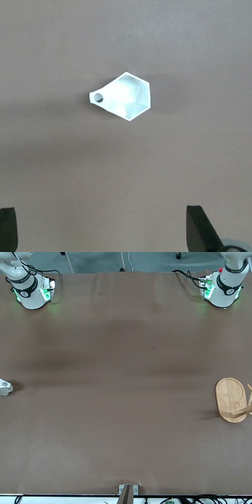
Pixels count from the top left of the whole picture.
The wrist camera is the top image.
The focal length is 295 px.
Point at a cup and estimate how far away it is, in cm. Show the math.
Pixel: (123, 95)
Edge pixels: (105, 86), (149, 106)
Size in pixels = sqrt((149 - 105)^2 + (106 - 86)^2) = 48 px
Actual size ≈ 9.9 cm
Depth = focal length * actual size / size in pixels = 295 * 9.9 / 48 = 60.8 cm
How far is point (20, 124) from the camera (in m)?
0.630
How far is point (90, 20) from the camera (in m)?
0.590
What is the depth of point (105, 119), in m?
0.626
